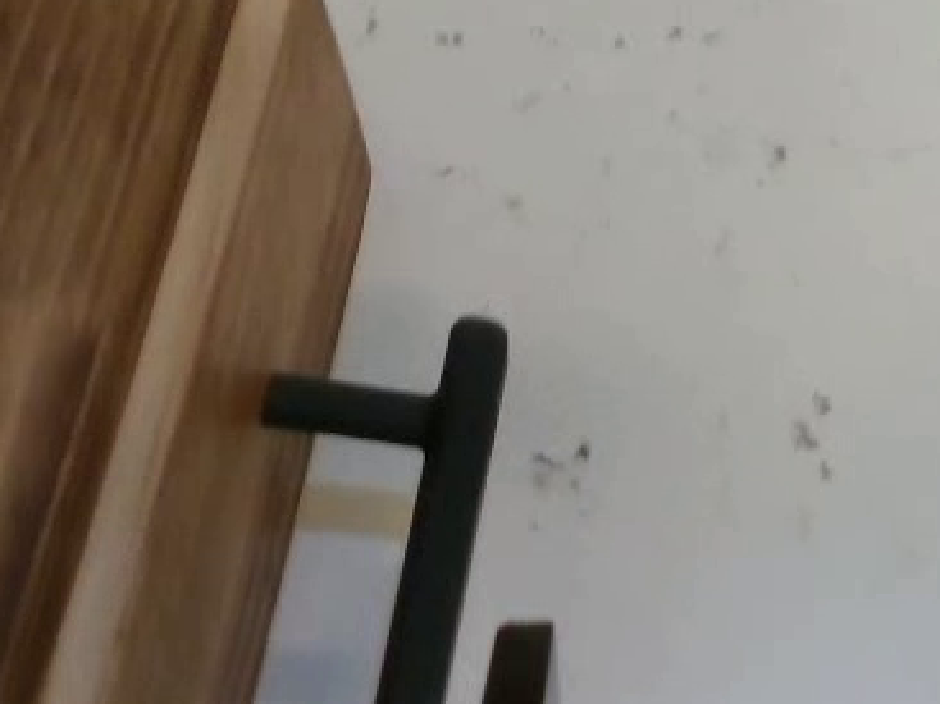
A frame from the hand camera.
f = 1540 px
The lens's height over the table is 407 millimeters.
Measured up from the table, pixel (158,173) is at 129 millimeters.
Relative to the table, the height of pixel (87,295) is 132 millimeters.
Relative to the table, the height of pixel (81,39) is 135 millimeters.
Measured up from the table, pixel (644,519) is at 0 millimeters.
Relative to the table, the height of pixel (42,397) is 134 millimeters.
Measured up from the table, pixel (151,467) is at 119 millimeters.
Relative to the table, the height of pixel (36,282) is 135 millimeters.
